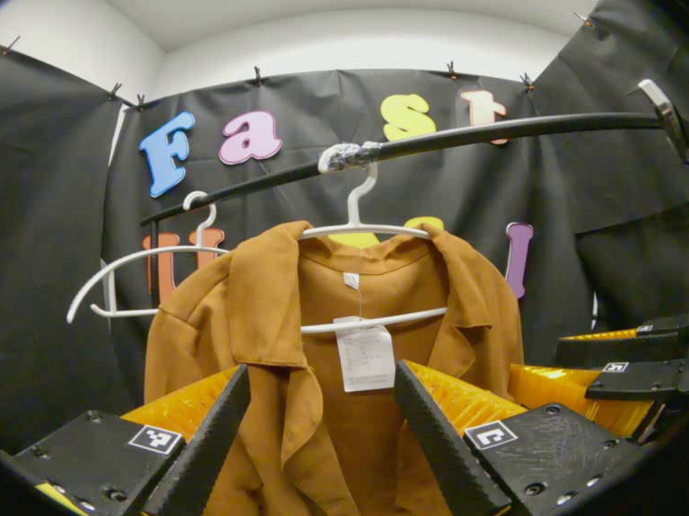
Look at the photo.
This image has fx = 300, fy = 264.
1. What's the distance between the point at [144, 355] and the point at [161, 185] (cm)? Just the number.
68.7
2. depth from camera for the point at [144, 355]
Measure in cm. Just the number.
80.6
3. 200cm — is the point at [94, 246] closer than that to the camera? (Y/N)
Y.
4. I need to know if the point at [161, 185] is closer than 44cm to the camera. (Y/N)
N.
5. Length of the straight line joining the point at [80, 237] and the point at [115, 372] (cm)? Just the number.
54.5
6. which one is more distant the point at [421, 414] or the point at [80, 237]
point at [80, 237]
